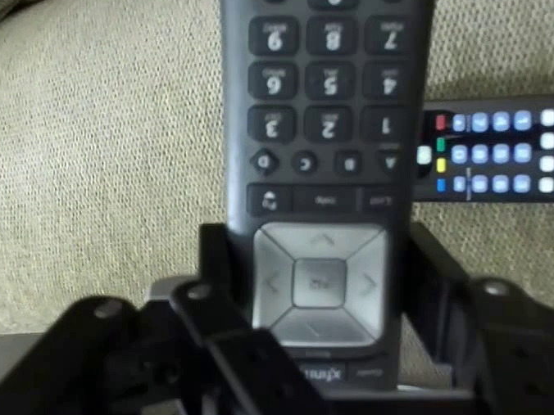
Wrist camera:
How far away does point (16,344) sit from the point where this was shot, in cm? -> I'd estimate 112.7 centimetres.
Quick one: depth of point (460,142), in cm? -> Point (460,142) sits about 27.8 centimetres away.
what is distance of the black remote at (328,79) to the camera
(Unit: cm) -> 13.7 centimetres.
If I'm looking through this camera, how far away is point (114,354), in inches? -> I'd say 4.2 inches.
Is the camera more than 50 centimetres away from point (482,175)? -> nope
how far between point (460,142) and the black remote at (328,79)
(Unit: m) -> I'd say 0.157 metres.
